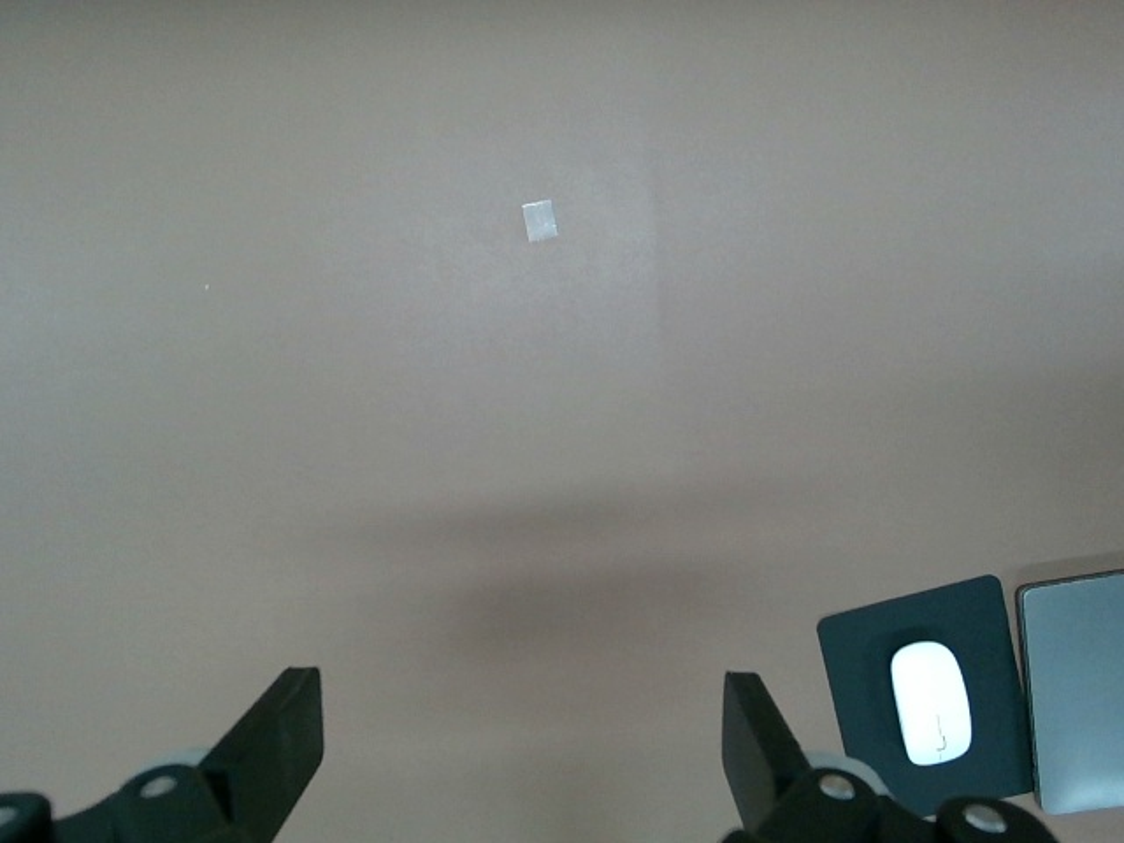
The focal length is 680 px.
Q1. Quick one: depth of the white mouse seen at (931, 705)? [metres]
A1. Approx. 0.573 m

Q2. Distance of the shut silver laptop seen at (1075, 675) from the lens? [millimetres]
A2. Approx. 584 mm

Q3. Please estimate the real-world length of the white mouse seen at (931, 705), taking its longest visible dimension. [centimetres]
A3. Approx. 11.0 cm

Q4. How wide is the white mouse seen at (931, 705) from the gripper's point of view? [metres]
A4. Approx. 0.060 m

